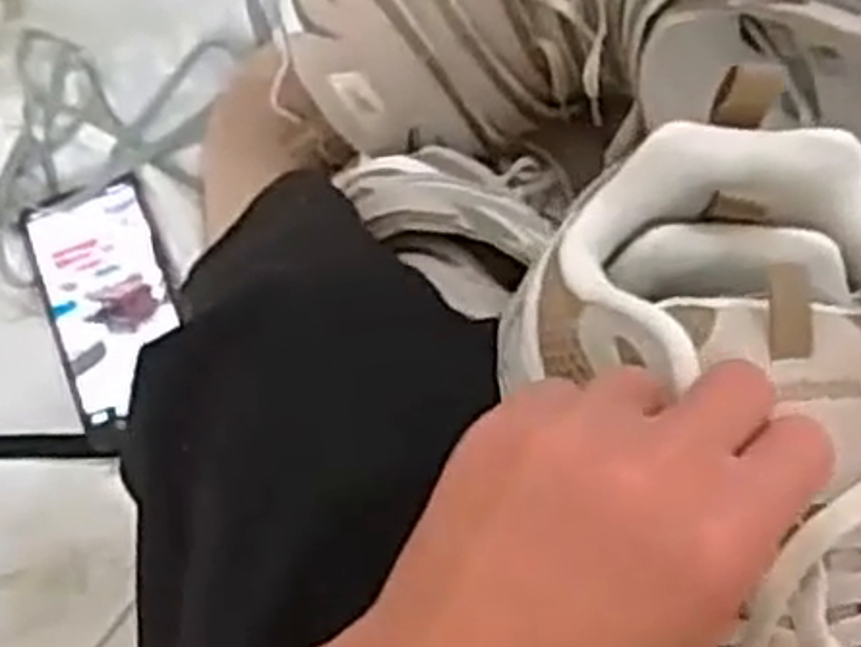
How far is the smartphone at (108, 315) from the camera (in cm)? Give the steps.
Edge pixels: (37, 208), (115, 453)
Physical size parallel to the image plane: about 15.8 cm
Apparent size = sqrt((115 - 37)^2 + (453 - 208)^2) = 257 px
Focal length: about 1240 px
Distance = focal length * physical size / apparent size = 1240 * 15.8 / 257 = 76.2 cm
